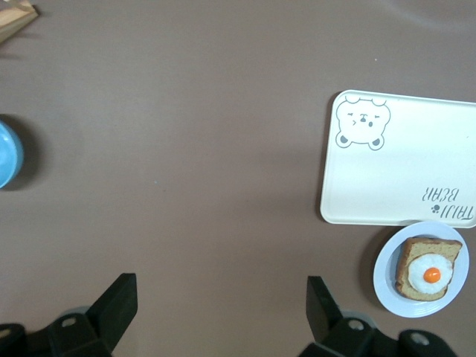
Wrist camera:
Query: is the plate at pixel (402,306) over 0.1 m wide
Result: Yes
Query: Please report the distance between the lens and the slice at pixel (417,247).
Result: 0.585 m
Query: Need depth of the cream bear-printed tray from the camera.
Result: 0.595 m
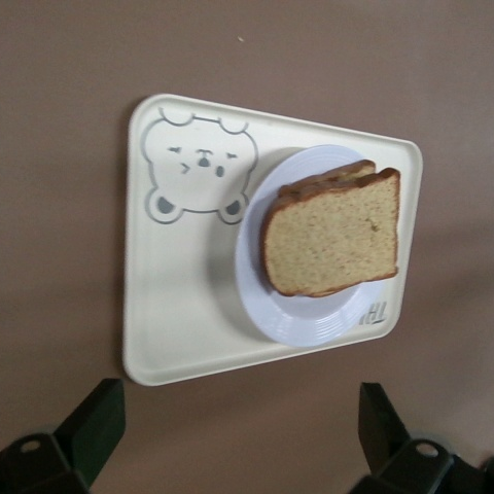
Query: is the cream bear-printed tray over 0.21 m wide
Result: Yes
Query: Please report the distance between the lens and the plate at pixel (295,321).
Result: 0.449 m
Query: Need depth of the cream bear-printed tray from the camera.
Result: 0.371 m
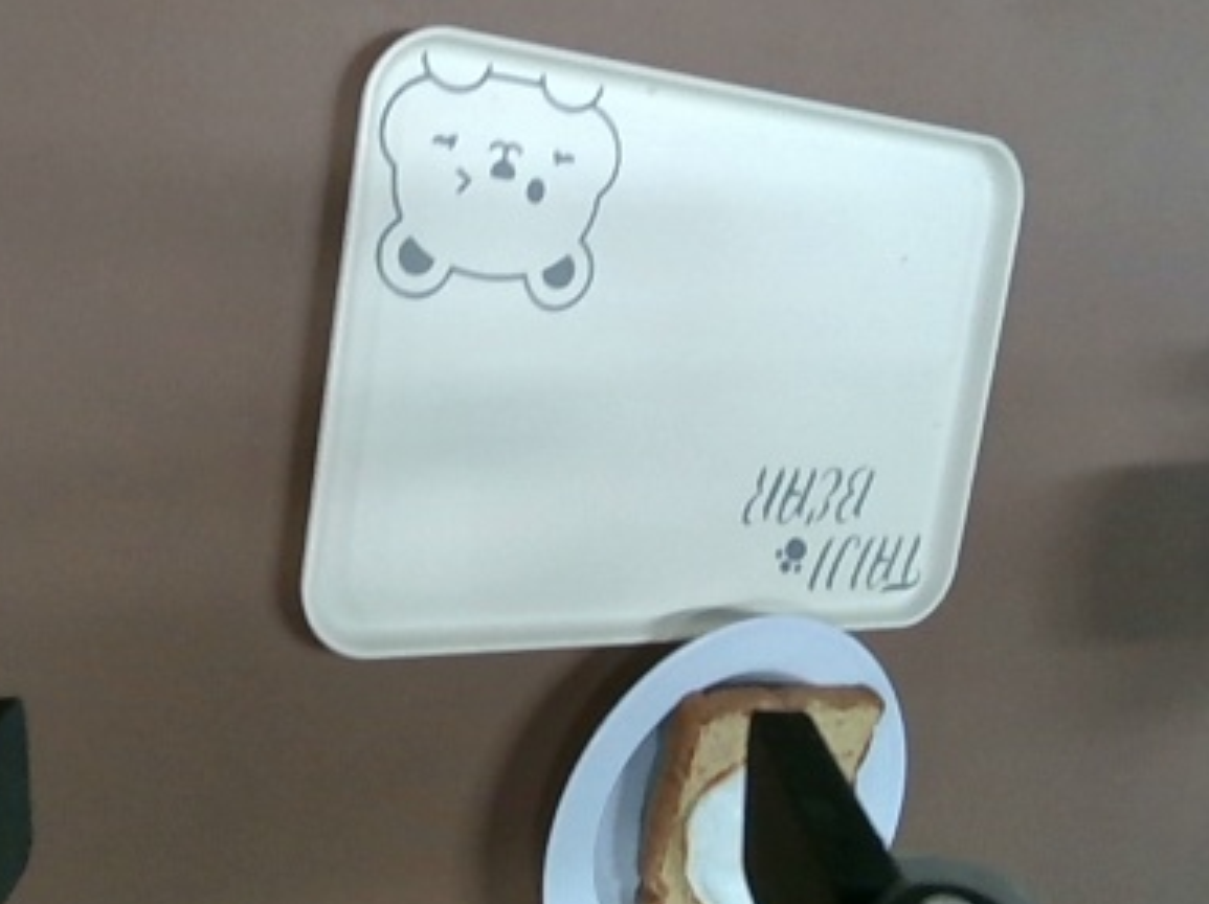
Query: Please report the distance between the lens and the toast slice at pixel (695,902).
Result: 0.581 m
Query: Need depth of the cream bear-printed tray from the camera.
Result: 0.573 m
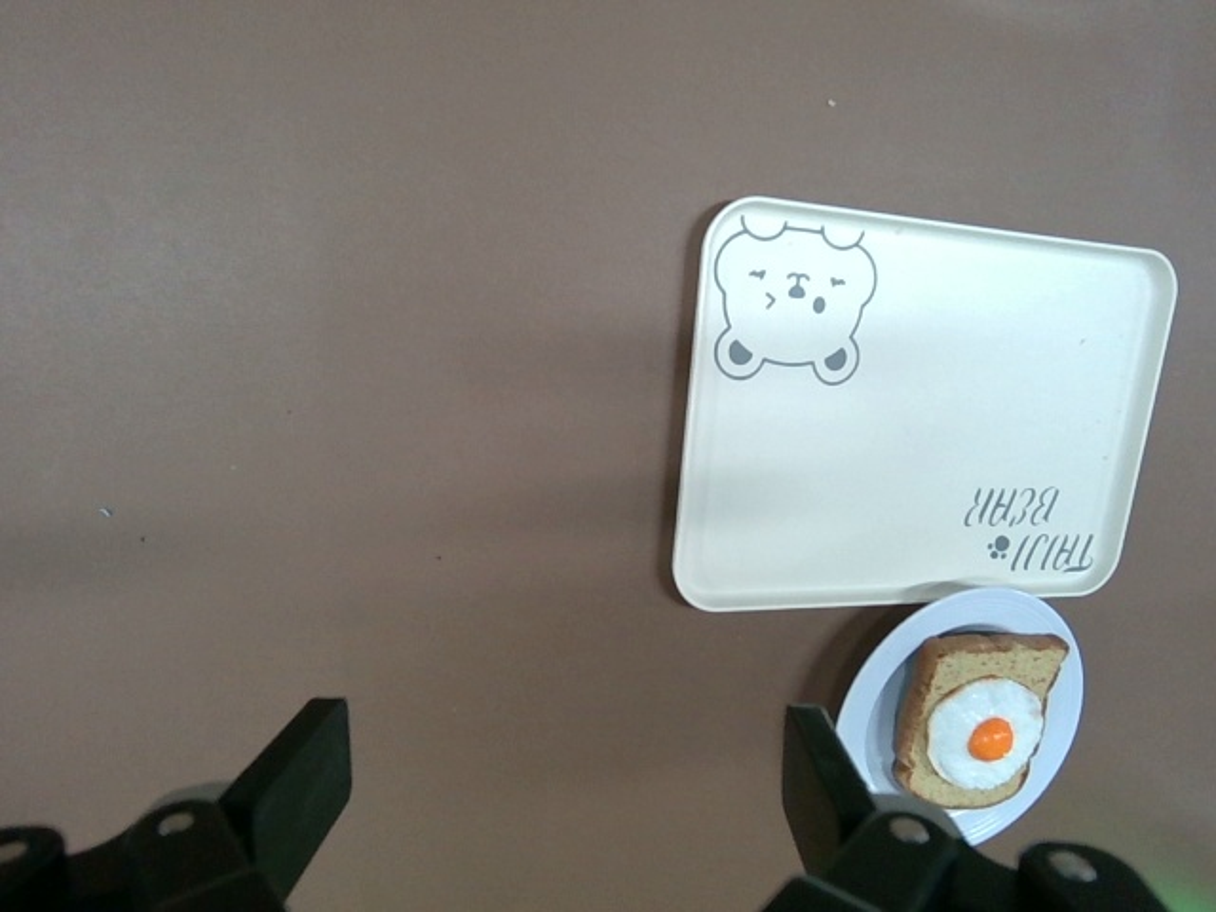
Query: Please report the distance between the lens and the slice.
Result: 0.515 m
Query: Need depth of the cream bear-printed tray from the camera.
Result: 0.513 m
